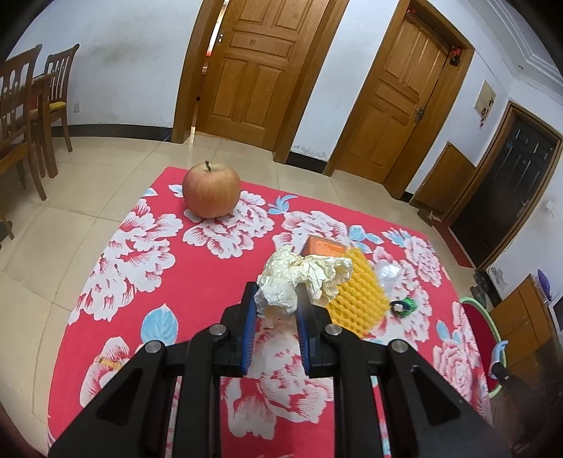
distance from camera to the red flowered tablecloth seen at (148,254)? Reply in plain English.
19.0 cm, roughly.

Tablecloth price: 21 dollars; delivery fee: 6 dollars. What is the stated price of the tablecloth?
21 dollars

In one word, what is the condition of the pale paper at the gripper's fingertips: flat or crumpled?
Crumpled

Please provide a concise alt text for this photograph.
A dark two-fingered gripper is positioned over a table with a floral covering and assorted items in a tiled room.

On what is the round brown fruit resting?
The round brown fruit is resting on the red floral tablecloth.

Can you tell me whether the spot at pixel (377,206) or the apple seen at (211,190) is closer to the camera? Reply in plain English.
The apple seen at (211,190) is closest.

